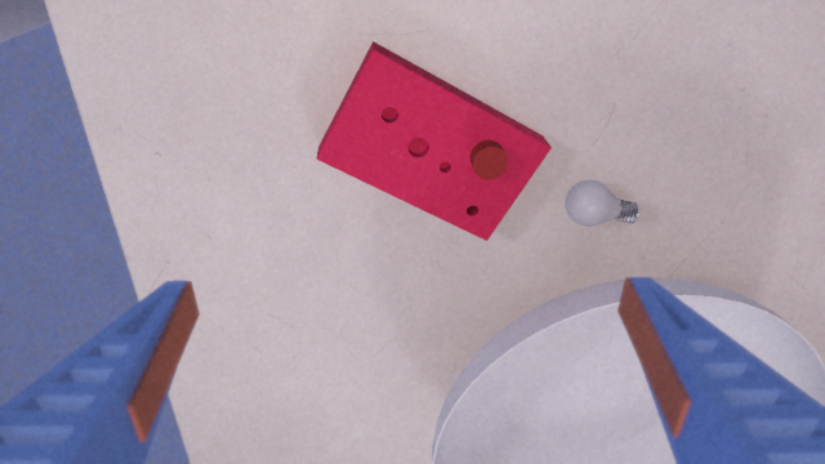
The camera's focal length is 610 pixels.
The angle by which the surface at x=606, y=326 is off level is 0°.
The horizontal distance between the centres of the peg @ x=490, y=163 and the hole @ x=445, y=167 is 2 cm.
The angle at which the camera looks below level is 61°.
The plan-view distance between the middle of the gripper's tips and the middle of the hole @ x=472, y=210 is 9 cm.
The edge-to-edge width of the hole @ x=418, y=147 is 1 cm.
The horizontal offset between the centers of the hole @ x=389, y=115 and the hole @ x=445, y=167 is 4 cm.
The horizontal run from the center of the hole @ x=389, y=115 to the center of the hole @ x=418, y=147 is 2 cm.
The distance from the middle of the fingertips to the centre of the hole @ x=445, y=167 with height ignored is 6 cm.
